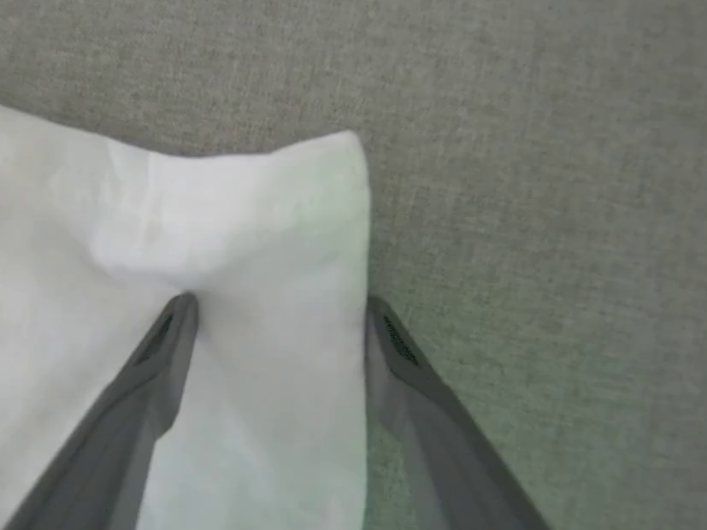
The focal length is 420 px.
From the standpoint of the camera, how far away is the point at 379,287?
106 mm

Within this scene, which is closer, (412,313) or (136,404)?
(136,404)

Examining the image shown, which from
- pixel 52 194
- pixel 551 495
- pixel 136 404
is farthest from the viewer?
pixel 551 495

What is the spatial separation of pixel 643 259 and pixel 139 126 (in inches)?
5.06

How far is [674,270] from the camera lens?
114 millimetres

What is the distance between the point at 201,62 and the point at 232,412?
0.09 metres

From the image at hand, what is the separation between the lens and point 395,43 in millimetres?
107

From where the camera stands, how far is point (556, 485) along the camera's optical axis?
11.3 cm

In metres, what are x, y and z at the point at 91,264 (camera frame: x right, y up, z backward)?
(-0.063, 0.000, -0.094)

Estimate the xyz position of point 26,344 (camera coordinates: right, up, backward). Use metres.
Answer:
(-0.077, -0.019, -0.089)

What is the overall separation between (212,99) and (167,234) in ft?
0.12

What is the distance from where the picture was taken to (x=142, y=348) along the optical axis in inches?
3.23

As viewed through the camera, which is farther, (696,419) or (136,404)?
(696,419)

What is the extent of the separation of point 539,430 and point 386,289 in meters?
0.05

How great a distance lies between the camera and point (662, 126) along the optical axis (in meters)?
0.11

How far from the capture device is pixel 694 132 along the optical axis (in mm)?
115

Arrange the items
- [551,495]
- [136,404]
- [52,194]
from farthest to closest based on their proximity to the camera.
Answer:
[551,495], [52,194], [136,404]

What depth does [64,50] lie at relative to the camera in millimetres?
98

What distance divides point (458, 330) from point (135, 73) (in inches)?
4.11

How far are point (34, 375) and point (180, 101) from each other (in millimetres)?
76

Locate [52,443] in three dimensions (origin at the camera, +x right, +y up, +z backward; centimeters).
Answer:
(-7.1, -4.3, -9.0)

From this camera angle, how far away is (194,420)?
0.10m

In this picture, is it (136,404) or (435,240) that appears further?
(435,240)
